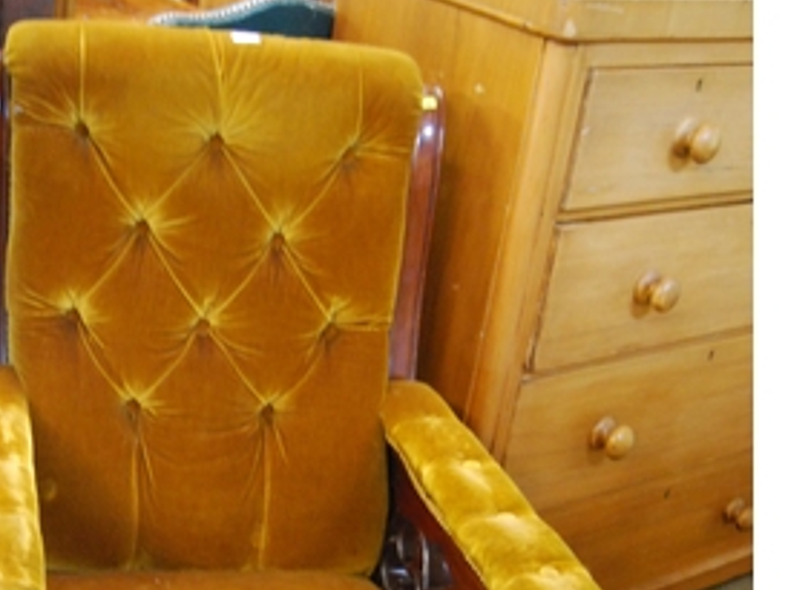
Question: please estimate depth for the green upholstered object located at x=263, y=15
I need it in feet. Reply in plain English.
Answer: 8.5ft or so.

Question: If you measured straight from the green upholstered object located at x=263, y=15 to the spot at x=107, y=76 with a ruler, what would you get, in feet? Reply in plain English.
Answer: Looks like 1.7ft.

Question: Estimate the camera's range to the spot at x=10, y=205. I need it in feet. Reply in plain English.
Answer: Roughly 7.2ft from the viewpoint.

